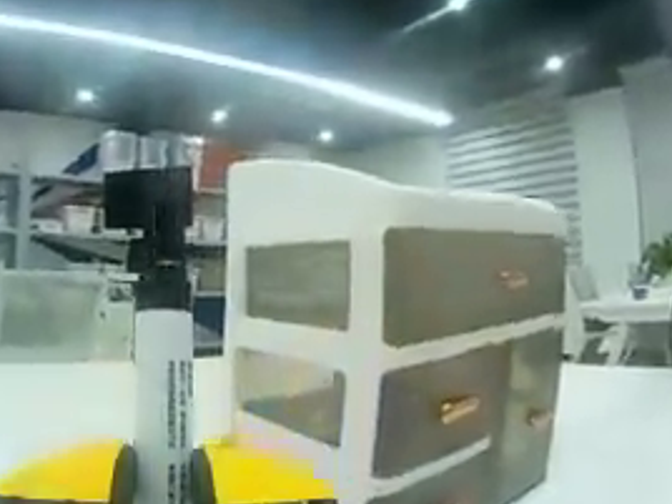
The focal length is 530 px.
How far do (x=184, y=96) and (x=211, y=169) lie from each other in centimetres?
91.3

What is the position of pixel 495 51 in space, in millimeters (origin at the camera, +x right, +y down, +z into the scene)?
(1513, -1672, 4342)

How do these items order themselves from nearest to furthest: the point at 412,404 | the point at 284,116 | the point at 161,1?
the point at 412,404 < the point at 161,1 < the point at 284,116

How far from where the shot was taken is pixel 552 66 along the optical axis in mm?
4531

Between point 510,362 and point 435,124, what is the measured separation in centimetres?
576.9

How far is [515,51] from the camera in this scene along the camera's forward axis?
4.34 metres

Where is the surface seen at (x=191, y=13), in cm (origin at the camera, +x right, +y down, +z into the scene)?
(-95.1, -168.5, 337.6)

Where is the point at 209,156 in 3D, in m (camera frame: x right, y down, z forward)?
(-1.375, -1.042, 5.616)

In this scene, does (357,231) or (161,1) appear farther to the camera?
(161,1)

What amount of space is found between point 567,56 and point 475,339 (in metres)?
4.98

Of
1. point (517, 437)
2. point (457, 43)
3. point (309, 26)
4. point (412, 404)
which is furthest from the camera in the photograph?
point (457, 43)

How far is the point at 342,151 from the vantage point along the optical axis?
22.179 ft

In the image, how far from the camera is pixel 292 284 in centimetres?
31.6

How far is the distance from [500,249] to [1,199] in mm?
5047

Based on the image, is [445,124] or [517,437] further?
[445,124]

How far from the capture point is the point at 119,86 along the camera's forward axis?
4.56m

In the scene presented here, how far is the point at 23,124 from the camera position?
4490mm

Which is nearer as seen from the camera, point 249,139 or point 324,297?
point 324,297

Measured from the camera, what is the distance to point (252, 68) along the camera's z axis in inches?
166.89

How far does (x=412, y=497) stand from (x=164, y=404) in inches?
8.39

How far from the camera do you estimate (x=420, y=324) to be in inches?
10.80

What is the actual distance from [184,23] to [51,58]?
133.8 centimetres

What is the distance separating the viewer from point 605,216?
180.49 inches
